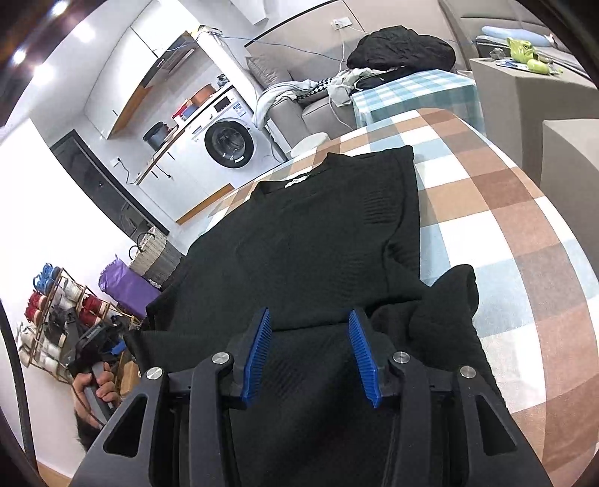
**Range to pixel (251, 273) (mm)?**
Approx. 323 millimeters.

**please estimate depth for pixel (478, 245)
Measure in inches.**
Approx. 7.0 inches.

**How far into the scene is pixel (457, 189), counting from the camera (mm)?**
Approx. 229 millimeters.

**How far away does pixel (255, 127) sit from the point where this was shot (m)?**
Approx. 1.668 meters.

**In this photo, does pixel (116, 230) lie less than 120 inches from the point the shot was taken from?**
Yes.

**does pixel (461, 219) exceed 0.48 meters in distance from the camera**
No.

